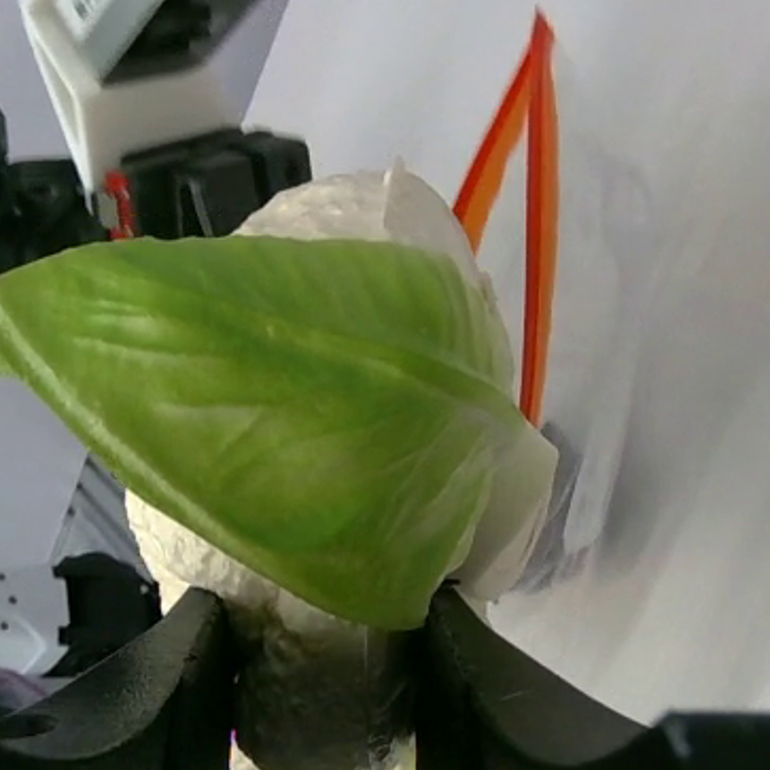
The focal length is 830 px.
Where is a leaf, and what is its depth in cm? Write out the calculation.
Location: (302, 397)
Endpoints: (169, 514), (334, 239)
Apparent span = √((334 - 169)² + (514 - 239)²) = 321 px
Physical span ≈ 4.0 cm
Depth = focal length · physical span / apparent span = 830 · 4.0 / 321 = 10.3 cm
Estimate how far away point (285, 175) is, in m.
0.240
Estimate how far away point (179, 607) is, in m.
0.115
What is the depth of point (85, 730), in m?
0.068
